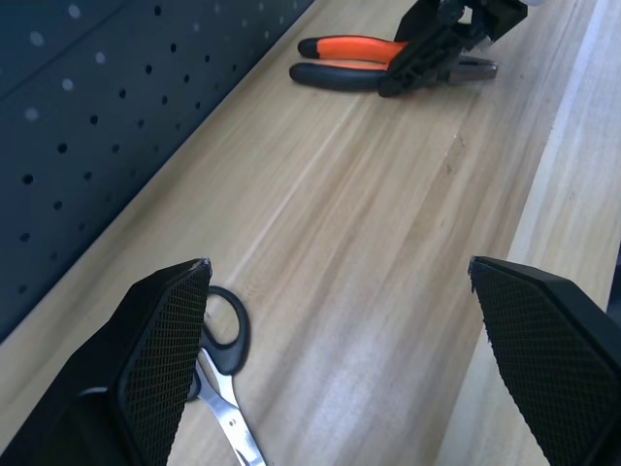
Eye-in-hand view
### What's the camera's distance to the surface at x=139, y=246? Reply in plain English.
Along the camera's viewing axis, the surface at x=139, y=246 is 243 mm out.

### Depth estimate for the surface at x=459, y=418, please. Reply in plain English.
The camera's distance to the surface at x=459, y=418 comes out to 180 mm.

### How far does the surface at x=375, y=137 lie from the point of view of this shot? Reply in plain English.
From the lens, the surface at x=375, y=137 is about 270 mm away.

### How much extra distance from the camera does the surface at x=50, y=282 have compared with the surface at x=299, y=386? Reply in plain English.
Along the optical axis, the surface at x=50, y=282 is offset behind the surface at x=299, y=386 by 40 mm.

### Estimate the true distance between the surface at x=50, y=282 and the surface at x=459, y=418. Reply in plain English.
The vector from the surface at x=50, y=282 to the surface at x=459, y=418 has a length of 244 mm.

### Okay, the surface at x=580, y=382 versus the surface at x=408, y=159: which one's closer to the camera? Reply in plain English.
The nearer to the camera, of the surface at x=580, y=382 and the surface at x=408, y=159, is the surface at x=580, y=382.

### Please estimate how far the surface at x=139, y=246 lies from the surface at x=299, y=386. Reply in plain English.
Straight-line distance, the surface at x=139, y=246 to the surface at x=299, y=386: 134 mm.

